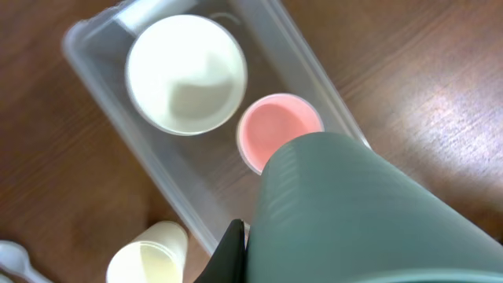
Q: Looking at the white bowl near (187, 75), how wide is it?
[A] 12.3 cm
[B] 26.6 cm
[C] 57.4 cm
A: [A] 12.3 cm
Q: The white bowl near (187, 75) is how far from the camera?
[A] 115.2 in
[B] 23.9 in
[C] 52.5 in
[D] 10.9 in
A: [D] 10.9 in
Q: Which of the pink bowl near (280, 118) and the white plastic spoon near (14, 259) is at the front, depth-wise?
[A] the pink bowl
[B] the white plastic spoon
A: [A] the pink bowl
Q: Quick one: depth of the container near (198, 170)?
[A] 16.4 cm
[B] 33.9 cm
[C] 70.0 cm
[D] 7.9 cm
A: [B] 33.9 cm
